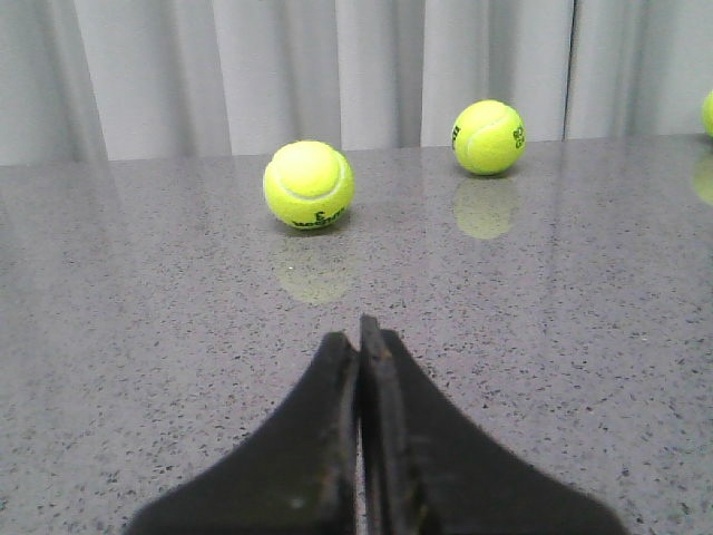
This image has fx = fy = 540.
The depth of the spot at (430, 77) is 60.9 centimetres.
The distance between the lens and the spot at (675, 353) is 25.2 centimetres.
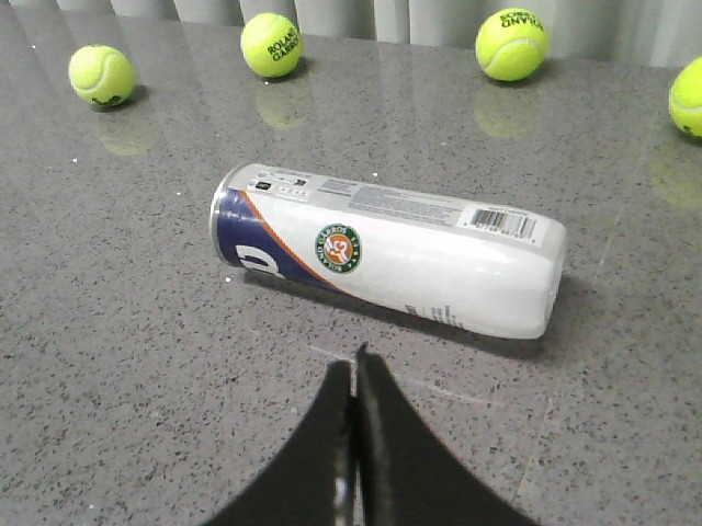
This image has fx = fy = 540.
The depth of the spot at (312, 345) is 32.9 centimetres.
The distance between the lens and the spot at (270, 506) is 6.5 centimetres.
